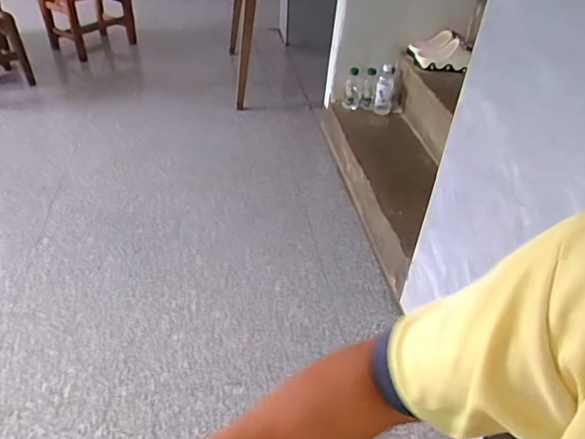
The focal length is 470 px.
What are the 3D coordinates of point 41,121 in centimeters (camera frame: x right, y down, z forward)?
(-106.7, -41.4, 200.9)

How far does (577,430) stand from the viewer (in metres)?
0.253

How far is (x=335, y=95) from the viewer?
1858 mm

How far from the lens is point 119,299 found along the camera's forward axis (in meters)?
1.235

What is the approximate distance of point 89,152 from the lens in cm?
182.0

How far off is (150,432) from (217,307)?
0.347 metres

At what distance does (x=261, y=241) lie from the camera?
4.676ft

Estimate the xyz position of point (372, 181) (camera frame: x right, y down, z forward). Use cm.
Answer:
(24.3, -11.7, 144.2)

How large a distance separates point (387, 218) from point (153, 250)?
68.2 centimetres

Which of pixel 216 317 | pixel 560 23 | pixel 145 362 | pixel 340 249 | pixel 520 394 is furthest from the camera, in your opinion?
pixel 340 249

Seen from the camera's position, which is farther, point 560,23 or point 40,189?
point 40,189

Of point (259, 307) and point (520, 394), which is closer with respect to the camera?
point (520, 394)

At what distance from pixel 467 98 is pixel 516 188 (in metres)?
0.204

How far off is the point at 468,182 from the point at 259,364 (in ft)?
1.975

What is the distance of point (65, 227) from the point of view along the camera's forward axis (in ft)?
4.728

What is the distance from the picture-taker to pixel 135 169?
1.748 metres

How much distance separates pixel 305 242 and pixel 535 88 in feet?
2.883

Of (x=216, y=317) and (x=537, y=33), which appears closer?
(x=537, y=33)

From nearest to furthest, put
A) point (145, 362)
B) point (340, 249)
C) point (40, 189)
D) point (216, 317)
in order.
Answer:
1. point (145, 362)
2. point (216, 317)
3. point (340, 249)
4. point (40, 189)

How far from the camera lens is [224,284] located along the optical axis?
1.292 m

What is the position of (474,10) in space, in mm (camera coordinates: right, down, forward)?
(701, -806, 1824)

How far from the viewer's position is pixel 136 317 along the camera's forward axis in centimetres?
118.6

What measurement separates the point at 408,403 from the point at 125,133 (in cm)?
178.1
